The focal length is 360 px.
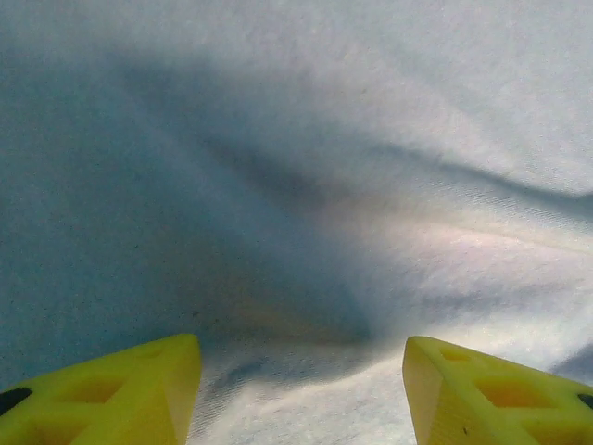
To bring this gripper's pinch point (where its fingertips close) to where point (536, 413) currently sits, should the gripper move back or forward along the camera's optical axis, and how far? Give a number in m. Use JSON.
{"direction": "back", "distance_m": 0.035}

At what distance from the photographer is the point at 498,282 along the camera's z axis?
134 millimetres

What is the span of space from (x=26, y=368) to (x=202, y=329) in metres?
0.041

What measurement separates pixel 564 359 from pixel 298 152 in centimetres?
14.3

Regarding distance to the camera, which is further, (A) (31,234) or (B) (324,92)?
(B) (324,92)

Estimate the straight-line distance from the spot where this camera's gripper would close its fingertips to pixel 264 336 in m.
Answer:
0.015

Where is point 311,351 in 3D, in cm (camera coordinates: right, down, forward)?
(0.5, 3.9, 11.0)

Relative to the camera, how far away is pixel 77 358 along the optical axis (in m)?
0.090

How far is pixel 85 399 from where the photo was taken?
7.0cm

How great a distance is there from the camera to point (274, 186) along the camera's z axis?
0.103 meters

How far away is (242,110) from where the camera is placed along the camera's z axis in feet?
0.322

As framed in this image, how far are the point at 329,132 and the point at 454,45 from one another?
0.055 meters

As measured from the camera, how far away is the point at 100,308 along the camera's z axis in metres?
0.089

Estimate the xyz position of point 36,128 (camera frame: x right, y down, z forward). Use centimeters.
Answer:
(-6.0, -2.2, 8.3)

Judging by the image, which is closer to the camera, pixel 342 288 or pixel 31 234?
pixel 31 234

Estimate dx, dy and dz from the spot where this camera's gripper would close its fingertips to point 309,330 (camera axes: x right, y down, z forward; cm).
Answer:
(0.2, -0.2, 1.5)

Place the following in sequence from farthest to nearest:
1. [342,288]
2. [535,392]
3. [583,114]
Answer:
[583,114]
[342,288]
[535,392]

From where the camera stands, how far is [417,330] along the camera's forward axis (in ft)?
0.402

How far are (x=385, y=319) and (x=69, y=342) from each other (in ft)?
0.297

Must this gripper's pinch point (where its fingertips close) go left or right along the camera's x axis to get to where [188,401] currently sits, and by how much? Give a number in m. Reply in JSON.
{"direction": "left", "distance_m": 0.027}

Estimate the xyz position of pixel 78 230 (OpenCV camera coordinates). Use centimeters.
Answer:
(-5.3, 0.2, 8.7)

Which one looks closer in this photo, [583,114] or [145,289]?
[145,289]

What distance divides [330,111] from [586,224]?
12.2 cm

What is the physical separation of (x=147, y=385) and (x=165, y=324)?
0.029 meters

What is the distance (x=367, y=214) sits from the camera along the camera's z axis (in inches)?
4.46

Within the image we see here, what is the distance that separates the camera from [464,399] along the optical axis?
0.062m

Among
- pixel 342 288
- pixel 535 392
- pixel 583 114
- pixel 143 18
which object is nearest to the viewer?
pixel 535 392
